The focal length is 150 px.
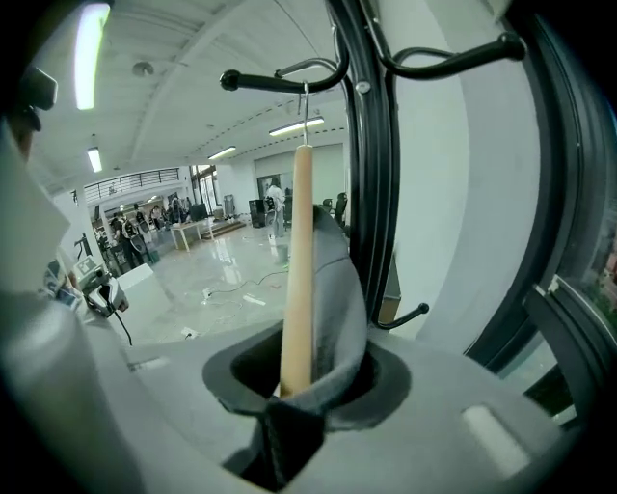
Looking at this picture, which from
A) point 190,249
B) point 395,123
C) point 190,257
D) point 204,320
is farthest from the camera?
point 190,249

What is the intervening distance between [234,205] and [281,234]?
3183 millimetres

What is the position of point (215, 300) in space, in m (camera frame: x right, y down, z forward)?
(-1.240, 0.719, 1.656)

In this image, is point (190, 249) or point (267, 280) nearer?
point (267, 280)

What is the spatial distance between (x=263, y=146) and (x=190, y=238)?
388.9 cm

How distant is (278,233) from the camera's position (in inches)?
145.59

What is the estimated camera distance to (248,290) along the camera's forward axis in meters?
1.858

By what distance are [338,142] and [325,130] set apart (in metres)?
0.510

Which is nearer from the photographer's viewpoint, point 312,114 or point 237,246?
point 312,114

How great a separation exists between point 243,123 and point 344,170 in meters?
2.838

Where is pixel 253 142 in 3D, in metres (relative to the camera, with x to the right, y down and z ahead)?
(-1.687, -3.103, 3.640)

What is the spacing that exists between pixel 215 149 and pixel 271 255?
3820 millimetres

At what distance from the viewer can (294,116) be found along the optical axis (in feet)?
7.767

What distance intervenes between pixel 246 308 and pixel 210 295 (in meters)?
0.668

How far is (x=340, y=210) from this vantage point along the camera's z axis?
10.309ft

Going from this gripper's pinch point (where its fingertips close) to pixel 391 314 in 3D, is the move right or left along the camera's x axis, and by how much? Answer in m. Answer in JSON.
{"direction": "right", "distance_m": 0.446}

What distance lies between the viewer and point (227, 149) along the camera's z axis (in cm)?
304.1

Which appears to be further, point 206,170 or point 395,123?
point 206,170

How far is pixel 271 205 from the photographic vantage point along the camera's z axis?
3.318 metres

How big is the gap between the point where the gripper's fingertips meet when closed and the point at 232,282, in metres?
2.328

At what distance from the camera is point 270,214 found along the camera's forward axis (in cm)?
352.3

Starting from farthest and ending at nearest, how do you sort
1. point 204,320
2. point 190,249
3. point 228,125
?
point 190,249 → point 228,125 → point 204,320

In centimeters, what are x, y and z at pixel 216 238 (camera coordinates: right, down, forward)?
(-302.0, -23.6, 424.1)

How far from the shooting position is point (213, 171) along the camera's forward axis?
4.877m

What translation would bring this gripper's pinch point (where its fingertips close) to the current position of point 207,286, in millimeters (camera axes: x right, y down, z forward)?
(-1572, 568, 1838)

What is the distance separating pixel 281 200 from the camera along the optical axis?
336.3 cm

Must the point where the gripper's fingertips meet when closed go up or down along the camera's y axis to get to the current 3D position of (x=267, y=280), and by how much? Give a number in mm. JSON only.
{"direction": "down", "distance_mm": 454}
